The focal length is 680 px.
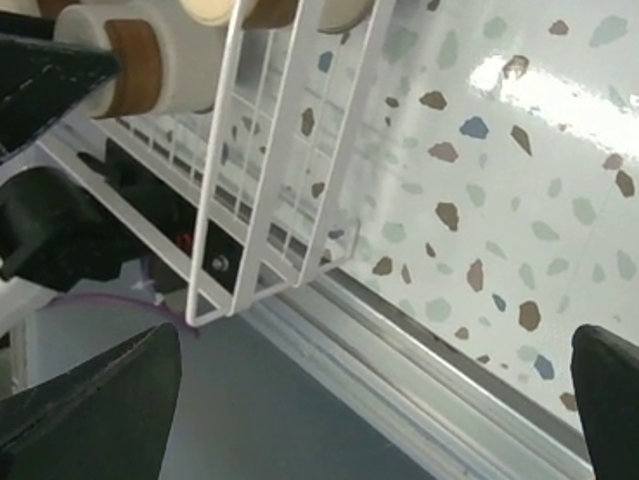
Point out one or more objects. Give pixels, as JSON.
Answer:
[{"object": "rack", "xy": [281, 181]}]

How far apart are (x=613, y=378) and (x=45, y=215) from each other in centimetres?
46.1

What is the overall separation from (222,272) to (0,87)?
0.248 m

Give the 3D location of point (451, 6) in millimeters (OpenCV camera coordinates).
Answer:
(73, -130, 377)

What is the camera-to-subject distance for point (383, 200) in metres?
0.446

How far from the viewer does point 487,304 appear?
16.02 inches

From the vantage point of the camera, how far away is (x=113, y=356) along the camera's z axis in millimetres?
125

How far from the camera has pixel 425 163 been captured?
1.364 feet

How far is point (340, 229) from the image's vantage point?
1.575ft

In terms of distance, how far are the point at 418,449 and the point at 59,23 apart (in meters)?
0.358

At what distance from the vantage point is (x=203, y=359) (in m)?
0.646

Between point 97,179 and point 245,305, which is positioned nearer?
point 245,305

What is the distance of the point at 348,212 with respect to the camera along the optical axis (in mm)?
471

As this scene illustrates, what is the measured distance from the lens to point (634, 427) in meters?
0.107

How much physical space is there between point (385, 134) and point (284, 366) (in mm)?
224

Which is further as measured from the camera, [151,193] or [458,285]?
[151,193]

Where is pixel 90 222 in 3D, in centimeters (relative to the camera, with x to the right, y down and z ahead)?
(-16.6, -1.2, 51.6)

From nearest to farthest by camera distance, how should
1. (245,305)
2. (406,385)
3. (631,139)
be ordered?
(631,139), (245,305), (406,385)
